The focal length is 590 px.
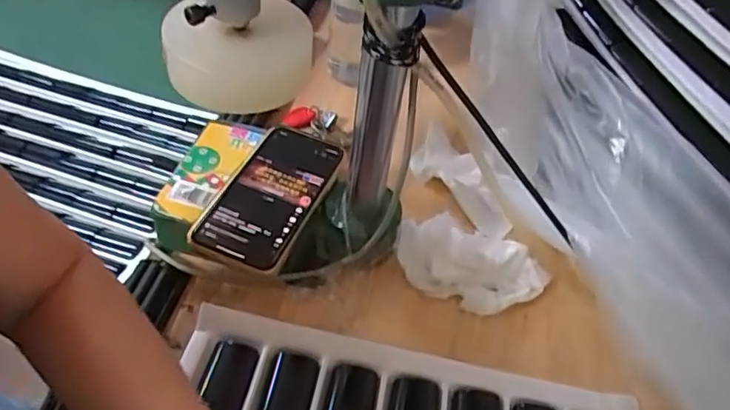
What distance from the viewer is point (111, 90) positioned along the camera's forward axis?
966mm

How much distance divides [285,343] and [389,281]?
0.355ft

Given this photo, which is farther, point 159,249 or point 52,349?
point 159,249

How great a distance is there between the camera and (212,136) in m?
0.539

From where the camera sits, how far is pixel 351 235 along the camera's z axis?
1.580ft

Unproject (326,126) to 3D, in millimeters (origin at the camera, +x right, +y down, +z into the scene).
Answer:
(-42, -84, 631)

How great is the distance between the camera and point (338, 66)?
0.704 meters

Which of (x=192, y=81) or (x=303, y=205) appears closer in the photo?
(x=192, y=81)

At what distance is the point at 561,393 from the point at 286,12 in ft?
1.115

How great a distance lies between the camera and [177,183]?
49.8 centimetres

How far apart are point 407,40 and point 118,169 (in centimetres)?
60.7

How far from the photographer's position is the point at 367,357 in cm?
43.5

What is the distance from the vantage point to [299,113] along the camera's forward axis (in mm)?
636

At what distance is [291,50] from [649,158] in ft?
0.854

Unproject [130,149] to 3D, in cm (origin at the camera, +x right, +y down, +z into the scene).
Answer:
(-33.9, -8.0, 85.1)

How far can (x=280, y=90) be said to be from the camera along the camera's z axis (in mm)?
397

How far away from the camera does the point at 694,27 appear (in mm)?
374

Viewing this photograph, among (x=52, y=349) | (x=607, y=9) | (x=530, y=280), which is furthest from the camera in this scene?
(x=530, y=280)

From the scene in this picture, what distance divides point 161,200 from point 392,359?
22.3 cm

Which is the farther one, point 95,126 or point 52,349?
point 95,126

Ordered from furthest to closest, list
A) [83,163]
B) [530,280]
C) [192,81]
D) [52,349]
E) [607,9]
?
1. [83,163]
2. [530,280]
3. [607,9]
4. [192,81]
5. [52,349]

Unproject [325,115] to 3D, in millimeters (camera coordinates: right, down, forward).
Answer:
(-43, -97, 632)

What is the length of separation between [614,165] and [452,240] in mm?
132
